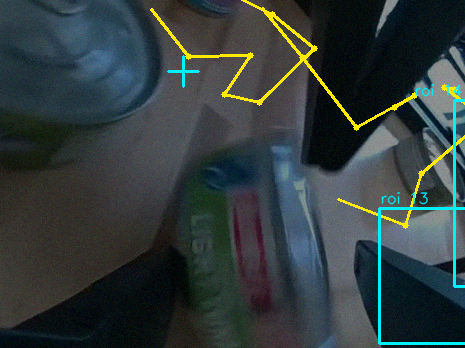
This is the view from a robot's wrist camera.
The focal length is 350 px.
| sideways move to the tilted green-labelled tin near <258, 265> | 0.5 cm left |
